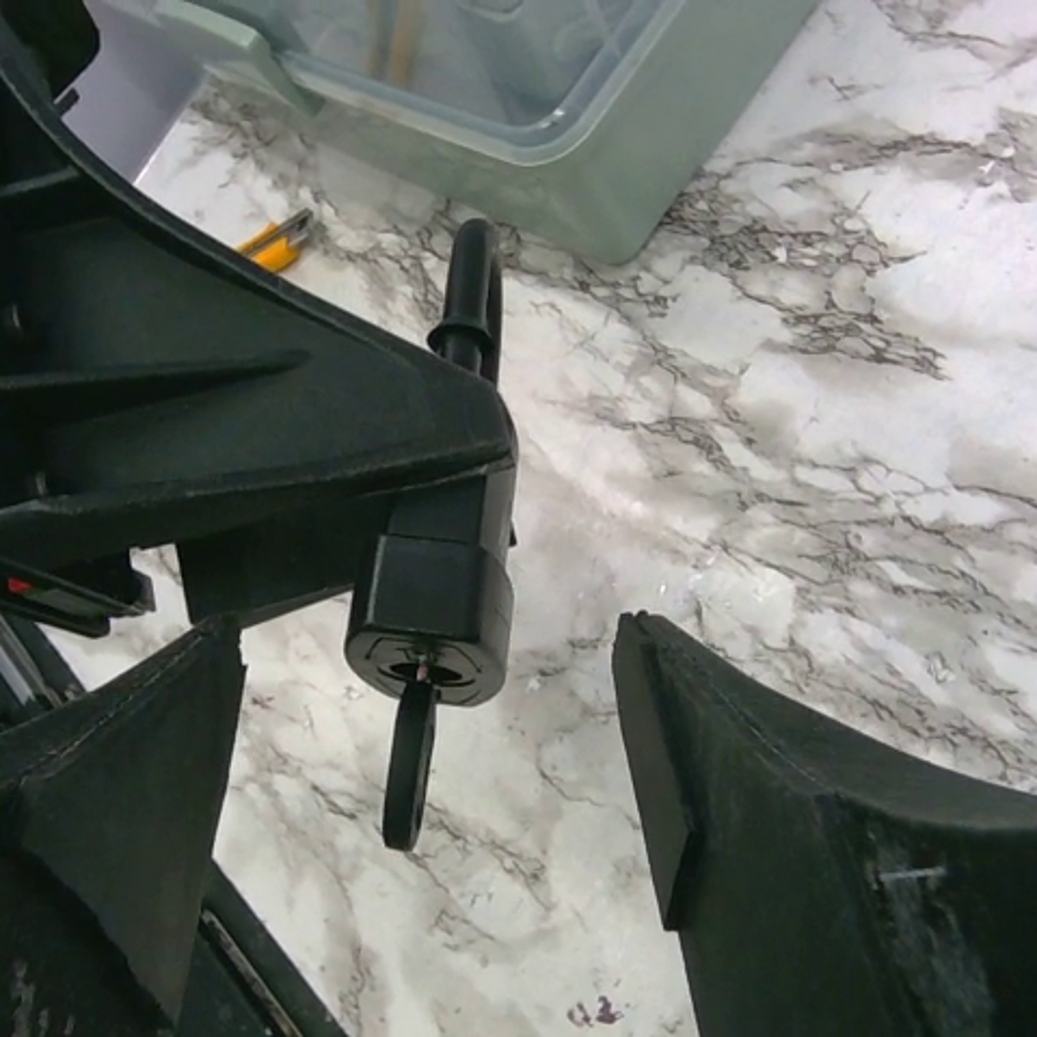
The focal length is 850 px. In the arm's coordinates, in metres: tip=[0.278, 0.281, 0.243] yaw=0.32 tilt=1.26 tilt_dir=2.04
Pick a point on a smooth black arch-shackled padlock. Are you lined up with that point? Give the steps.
Smooth black arch-shackled padlock: at (433, 593)
Spot straight below the gripper: (433, 635)
Gap right in the image ~ 0.006 m
Gap up in the image ~ 0.003 m
Image right, in the arm's axes = (cos(yaw), sin(yaw)) = (cos(0.32), sin(0.32)) = (0.949, 0.315)
Image up, in the arm's axes = (-sin(yaw), cos(yaw)) = (-0.315, 0.949)
Move = gap right * image right + gap up * image up = 0.006 * (0.949, 0.315) + 0.003 * (-0.315, 0.949) = (0.005, 0.005) m
New position = tip + move = (0.278, 0.281) + (0.005, 0.005) = (0.283, 0.286) m
Length of the move = sqrt(0.005**2 + 0.005**2) = 0.007 m
Lined up (within 0.02 m)? 0.007 < 0.02, so yes
